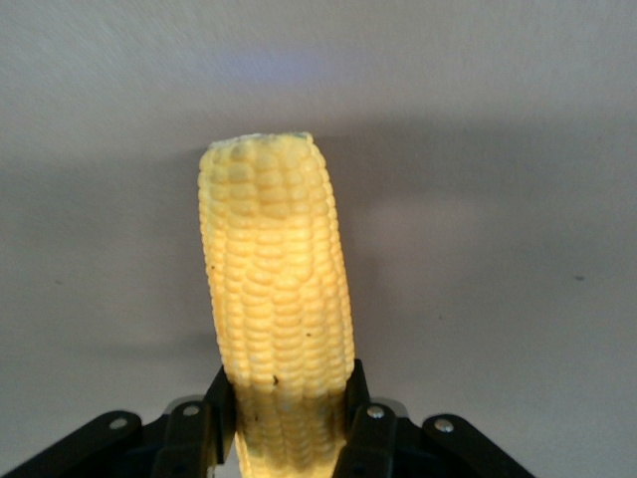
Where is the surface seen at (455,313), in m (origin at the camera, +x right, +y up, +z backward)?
(0.060, -0.032, -0.171)

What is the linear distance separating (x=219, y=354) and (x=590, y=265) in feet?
0.55

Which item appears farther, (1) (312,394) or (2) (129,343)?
(2) (129,343)

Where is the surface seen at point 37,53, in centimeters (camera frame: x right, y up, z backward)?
(-9.6, 6.4, -13.0)

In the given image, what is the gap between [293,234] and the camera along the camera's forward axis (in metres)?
0.12

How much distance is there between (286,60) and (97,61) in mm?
65

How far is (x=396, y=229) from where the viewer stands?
0.16m

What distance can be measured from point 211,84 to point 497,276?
0.14 metres

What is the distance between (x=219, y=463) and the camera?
0.12 meters

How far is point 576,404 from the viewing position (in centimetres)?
19.2

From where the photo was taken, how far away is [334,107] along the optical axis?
0.14 metres

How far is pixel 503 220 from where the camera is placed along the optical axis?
0.16m

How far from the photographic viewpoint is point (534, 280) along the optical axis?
0.17m

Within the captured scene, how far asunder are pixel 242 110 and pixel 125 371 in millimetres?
128

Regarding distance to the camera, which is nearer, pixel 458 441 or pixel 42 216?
pixel 458 441

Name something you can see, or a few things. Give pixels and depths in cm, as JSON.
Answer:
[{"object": "corn", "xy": [274, 280], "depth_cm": 11.9}]

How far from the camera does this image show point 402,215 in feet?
0.51

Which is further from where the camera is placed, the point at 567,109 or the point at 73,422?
the point at 73,422
